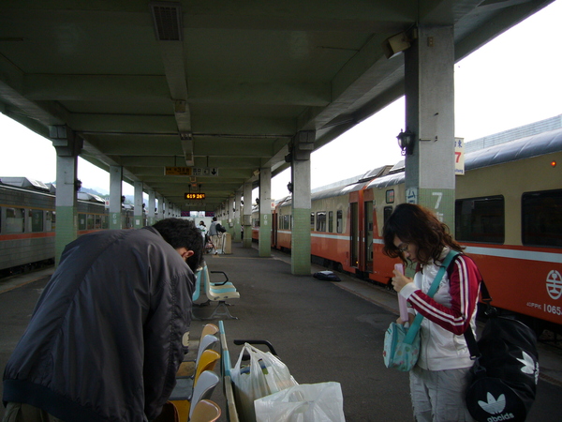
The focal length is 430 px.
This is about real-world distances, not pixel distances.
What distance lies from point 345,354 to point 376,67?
515 cm

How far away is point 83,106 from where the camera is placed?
12.8 m

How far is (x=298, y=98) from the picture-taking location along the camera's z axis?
34.2ft

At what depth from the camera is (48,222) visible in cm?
1617

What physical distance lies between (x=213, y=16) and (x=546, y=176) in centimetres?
517

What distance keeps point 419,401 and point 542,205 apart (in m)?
4.69

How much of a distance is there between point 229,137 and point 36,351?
13245mm

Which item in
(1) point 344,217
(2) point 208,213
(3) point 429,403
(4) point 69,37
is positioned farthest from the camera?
(2) point 208,213

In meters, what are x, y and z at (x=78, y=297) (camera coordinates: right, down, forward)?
(-0.75, 0.32, 1.57)

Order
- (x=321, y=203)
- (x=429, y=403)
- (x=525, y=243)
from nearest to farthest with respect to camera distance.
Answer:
(x=429, y=403)
(x=525, y=243)
(x=321, y=203)

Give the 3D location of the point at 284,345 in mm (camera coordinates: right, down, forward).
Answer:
(46, 1873, 5957)

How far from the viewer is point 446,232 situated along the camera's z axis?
7.96 ft

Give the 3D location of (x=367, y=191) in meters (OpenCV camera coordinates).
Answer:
(2.42, -0.54, 11.94)

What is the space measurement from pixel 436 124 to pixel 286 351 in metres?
3.88

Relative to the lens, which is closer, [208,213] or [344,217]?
[344,217]

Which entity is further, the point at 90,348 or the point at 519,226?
the point at 519,226

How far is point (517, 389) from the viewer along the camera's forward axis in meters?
2.06

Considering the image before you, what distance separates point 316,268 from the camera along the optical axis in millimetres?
16578

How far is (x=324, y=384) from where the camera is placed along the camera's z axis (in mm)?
2078

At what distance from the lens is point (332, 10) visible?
20.2 ft

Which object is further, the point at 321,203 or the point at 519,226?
the point at 321,203

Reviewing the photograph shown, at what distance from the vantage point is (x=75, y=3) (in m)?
5.85

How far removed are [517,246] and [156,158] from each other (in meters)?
17.5
